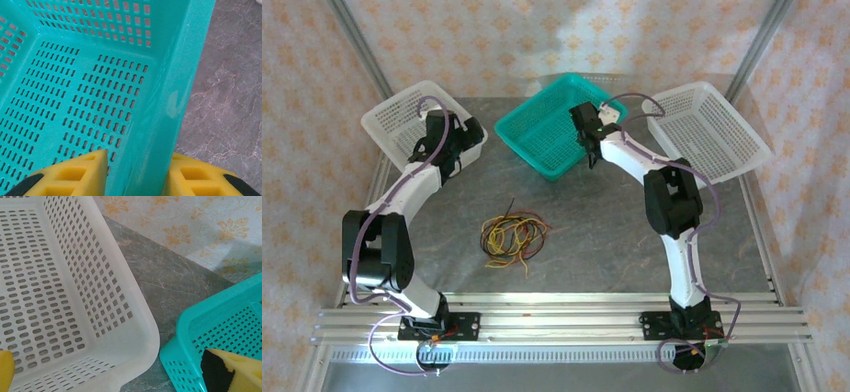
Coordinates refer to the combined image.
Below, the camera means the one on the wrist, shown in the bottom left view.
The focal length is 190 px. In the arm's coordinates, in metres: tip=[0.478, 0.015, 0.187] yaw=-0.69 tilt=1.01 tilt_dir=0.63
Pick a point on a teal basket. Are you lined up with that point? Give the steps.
Teal basket: at (223, 327)
Going straight down, the gripper lands at: (66, 376)
Gap right in the image ≈ 0.287 m
Gap up in the image ≈ 0.093 m
Image right, in the arm's axes = (cos(yaw), sin(yaw)) = (cos(-0.69), sin(-0.69)) = (0.771, -0.637)
Image up, in the arm's axes = (-sin(yaw), cos(yaw)) = (0.637, 0.771)
Move = gap right × image right + gap up × image up = 0.287 × (0.771, -0.637) + 0.093 × (0.637, 0.771) = (0.281, -0.111) m
New position = tip + move = (0.478, 0.015) + (0.281, -0.111) = (0.759, -0.096) m
Distance to move = √(0.281² + (-0.111)²) = 0.302 m
Lined up (within 0.02 m)? 0.302 ≥ 0.02, so no
